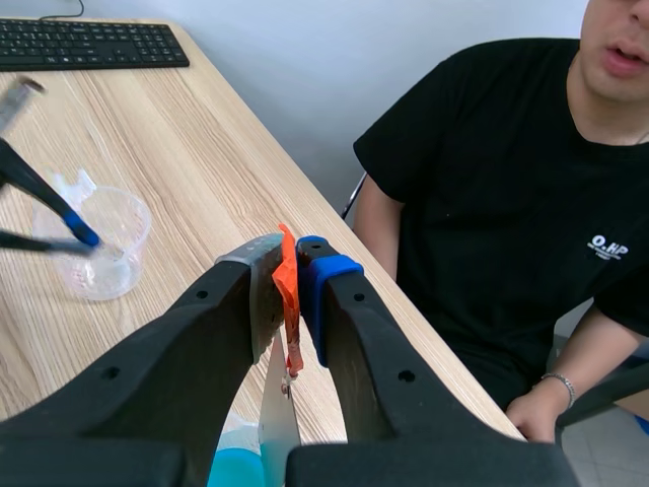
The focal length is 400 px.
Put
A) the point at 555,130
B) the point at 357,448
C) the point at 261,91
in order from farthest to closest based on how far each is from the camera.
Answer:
the point at 261,91 → the point at 555,130 → the point at 357,448

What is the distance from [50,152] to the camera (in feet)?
1.636

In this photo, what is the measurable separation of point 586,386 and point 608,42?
0.539m

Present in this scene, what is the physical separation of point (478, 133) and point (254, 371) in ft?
1.442

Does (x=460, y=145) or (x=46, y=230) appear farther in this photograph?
(x=460, y=145)

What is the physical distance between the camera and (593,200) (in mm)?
530

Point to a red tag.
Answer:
(289, 289)

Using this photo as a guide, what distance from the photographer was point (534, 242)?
1.908 ft

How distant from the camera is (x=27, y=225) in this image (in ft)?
1.409

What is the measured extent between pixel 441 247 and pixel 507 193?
0.133m

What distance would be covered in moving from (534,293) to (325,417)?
0.398 metres

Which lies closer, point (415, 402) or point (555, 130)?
point (415, 402)

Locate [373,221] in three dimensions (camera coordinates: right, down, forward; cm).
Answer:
(7.6, -3.5, 70.7)

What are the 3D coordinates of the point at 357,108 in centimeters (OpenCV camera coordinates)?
(5.9, -29.8, 88.5)

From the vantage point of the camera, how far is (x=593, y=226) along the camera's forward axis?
54.5 centimetres

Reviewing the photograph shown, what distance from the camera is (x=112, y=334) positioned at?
15.23 inches

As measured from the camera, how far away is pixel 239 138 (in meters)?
0.631

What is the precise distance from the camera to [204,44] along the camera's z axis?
807 mm
